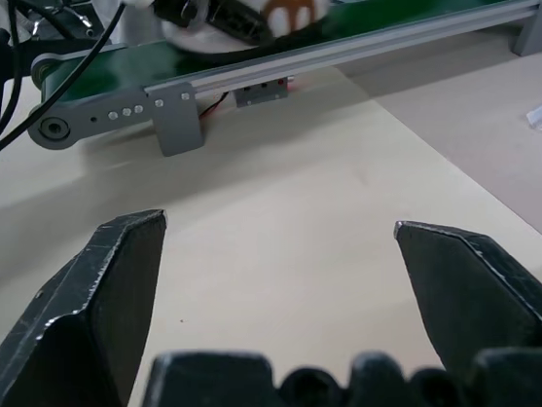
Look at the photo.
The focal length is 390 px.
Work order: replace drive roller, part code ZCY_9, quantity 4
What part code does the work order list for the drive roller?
ZCY_9
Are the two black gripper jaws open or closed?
The jaws are open, with a wide gap between them.
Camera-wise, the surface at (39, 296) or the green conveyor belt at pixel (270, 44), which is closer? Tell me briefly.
Pretty sure it's the surface at (39, 296).
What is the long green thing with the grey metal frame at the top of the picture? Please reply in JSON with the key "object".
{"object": "conveyor belt"}
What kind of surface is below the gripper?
A plain beige tabletop
